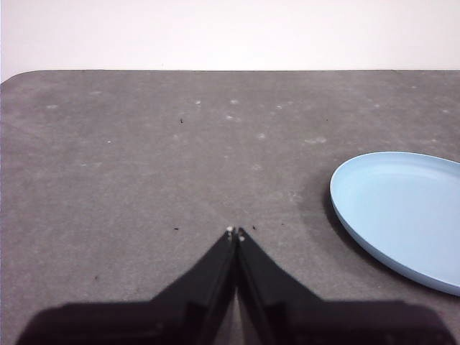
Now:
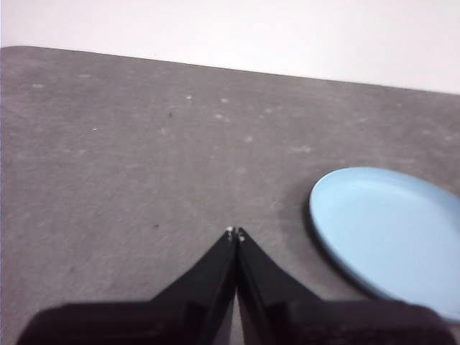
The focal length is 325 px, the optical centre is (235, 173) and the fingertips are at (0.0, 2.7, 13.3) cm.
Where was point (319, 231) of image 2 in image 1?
[342, 220]
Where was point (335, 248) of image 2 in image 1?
[359, 235]
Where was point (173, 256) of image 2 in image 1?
[195, 256]
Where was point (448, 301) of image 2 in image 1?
out of view
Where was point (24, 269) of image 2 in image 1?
[50, 280]
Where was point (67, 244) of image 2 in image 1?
[90, 253]
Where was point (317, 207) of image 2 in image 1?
[337, 196]
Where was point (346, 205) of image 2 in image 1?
[368, 192]
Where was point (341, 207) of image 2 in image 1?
[363, 194]
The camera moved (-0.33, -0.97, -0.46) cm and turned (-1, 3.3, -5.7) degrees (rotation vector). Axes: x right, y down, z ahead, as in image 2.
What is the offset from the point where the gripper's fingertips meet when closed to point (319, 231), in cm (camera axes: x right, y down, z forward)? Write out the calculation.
Match in image 1: (342, 220)
Lens distortion: small
With the camera's turn undone = (342, 220) rotated by (1, -3.3, 5.7) degrees = (317, 223)
Disparity in y = 223 − 231 = -8 px, too small to triangulate
Depth by eye ≈ 31.2 cm
Right of the camera = (x − centre x) × depth / focal length = (319 − 235) × 31.2 / 325 = 8.1 cm
Down from the camera = (y − centre y) × depth / focal length = (231 − 173) × 31.2 / 325 = 5.6 cm
From the fingertips = (right, down, depth) − fingertips = (8.1, 5.6, 31.2) − (0.0, 2.7, 13.3) = (8.1, 2.9, 17.9) cm
Is that point where the fingertips would close? no
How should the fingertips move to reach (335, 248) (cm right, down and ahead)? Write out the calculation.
Match in image 1: (359, 235)
Lens distortion: small
With the camera's turn undone = (359, 235) rotated by (1, -3.3, 5.7) degrees = (331, 239)
Disparity in y = 239 − 248 = -9 px, too small to triangulate
Depth by eye ≈ 29.1 cm
Right of the camera = (x − centre x) × depth / focal length = (335 − 235) × 29.1 / 325 = 9.0 cm
Down from the camera = (y − centre y) × depth / focal length = (248 − 173) × 29.1 / 325 = 6.7 cm
From the fingertips = (right, down, depth) − fingertips = (9.0, 6.7, 29.1) − (0.0, 2.7, 13.3) = (9.0, 4.0, 15.8) cm
Is that point where the fingertips would close? no
